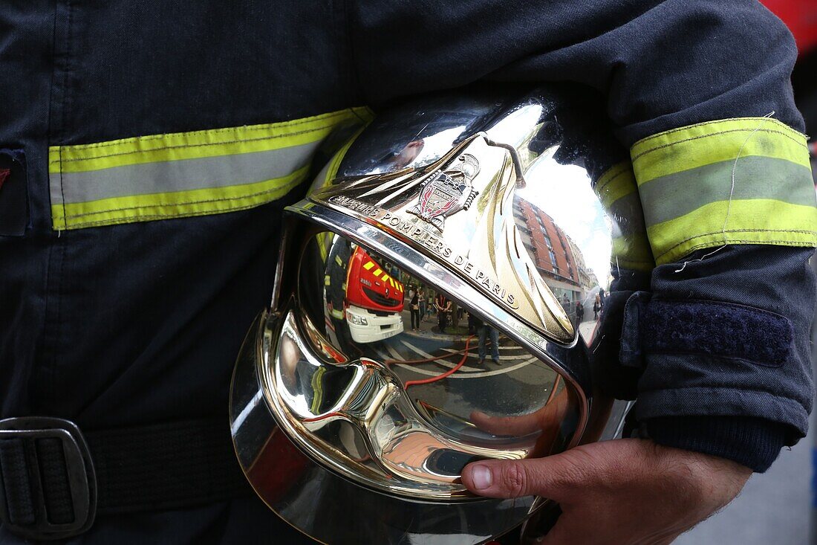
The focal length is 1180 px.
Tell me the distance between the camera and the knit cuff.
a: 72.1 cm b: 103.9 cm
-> a
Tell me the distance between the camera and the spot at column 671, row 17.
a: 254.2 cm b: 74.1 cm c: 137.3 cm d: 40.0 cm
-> b
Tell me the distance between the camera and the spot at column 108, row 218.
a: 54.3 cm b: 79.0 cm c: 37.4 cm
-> b
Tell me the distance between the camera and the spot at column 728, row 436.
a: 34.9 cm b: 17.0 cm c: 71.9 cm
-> c
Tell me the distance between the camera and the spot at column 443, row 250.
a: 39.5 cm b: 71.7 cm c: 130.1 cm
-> b
